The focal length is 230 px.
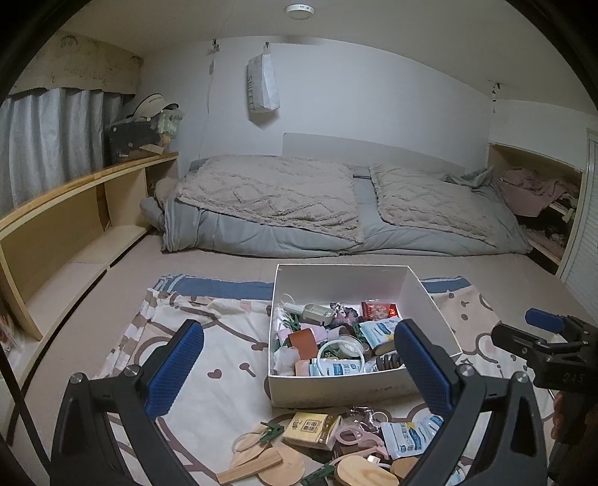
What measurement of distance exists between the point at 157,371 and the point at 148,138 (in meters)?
1.097

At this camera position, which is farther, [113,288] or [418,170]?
[418,170]

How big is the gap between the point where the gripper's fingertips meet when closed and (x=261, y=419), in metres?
0.282

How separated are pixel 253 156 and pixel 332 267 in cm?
76.7

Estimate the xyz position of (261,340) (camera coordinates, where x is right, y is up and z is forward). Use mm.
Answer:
(-72, -172, 445)

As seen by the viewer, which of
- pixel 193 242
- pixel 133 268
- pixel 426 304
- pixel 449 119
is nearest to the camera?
pixel 426 304

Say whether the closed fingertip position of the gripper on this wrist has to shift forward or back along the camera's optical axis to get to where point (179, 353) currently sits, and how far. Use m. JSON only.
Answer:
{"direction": "back", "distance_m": 0.047}

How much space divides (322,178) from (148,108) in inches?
34.35

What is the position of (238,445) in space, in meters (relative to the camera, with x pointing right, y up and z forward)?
(-0.083, -0.269, 0.236)

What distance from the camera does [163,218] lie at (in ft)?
2.505

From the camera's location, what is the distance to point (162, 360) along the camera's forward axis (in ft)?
0.240

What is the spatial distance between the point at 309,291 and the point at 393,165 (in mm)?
899

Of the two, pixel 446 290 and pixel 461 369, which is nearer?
pixel 461 369

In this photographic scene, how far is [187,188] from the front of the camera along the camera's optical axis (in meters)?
0.728

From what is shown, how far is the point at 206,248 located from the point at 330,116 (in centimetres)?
87.0

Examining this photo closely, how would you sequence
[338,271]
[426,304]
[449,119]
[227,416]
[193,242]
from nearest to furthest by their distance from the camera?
[227,416] < [426,304] < [338,271] < [193,242] < [449,119]

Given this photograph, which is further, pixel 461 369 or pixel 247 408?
pixel 247 408

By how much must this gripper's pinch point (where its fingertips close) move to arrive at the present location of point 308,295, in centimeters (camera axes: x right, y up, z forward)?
(2.6, -5.5, 38.9)

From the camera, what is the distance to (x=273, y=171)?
91.6cm

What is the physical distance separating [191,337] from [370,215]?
0.896m

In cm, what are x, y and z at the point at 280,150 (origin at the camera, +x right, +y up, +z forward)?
(-8.1, 53.1, 107.3)

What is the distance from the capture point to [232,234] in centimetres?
74.6

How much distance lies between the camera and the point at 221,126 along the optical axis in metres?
0.982

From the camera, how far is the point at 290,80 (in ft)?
2.925

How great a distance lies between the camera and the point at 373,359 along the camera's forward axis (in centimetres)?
39.9

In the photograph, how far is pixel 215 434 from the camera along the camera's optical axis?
9.97 inches

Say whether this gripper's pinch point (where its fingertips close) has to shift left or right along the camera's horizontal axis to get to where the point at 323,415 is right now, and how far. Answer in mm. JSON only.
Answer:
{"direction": "right", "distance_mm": 38}
